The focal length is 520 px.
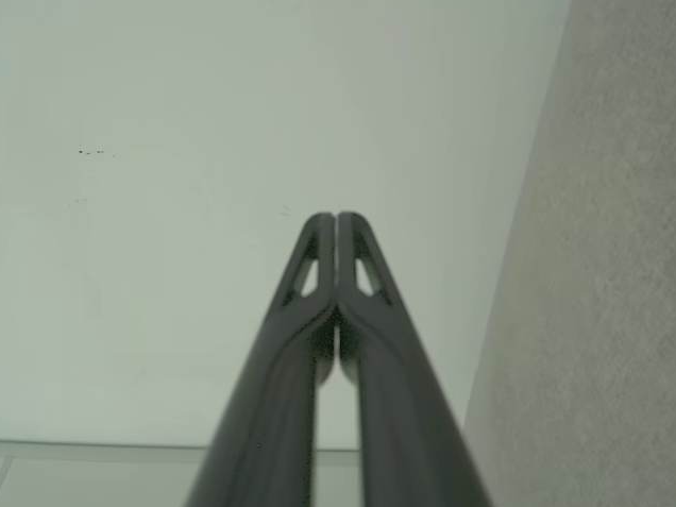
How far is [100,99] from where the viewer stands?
60.6cm

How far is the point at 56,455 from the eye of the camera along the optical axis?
0.976m

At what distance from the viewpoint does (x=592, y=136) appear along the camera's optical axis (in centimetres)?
28.4

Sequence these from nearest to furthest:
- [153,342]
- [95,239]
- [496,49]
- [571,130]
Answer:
[571,130], [496,49], [95,239], [153,342]

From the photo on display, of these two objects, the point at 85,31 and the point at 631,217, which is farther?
the point at 85,31

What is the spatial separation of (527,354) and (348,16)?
37.8 centimetres

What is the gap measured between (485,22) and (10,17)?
0.526m

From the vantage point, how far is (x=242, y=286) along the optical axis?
80.2cm

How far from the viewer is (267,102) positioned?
0.601 m

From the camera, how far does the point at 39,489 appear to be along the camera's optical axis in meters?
0.928

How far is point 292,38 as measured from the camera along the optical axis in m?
0.550

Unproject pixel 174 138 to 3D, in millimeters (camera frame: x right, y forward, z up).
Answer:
(-205, 639, 145)

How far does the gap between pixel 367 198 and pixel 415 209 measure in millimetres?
68

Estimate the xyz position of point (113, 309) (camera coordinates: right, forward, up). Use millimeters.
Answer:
(-360, 838, -89)

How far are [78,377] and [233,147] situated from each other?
54.7cm

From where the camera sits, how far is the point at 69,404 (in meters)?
0.958

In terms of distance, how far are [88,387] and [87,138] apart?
0.492 meters

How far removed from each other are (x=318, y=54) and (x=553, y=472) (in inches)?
17.76

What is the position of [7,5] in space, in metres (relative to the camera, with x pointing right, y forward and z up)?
(-0.366, 0.535, 0.273)

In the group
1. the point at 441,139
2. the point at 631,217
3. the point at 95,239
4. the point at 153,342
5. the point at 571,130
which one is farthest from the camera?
the point at 153,342

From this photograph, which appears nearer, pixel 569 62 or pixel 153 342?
pixel 569 62

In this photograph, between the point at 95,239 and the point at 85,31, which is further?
the point at 95,239

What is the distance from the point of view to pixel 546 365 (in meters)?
0.360
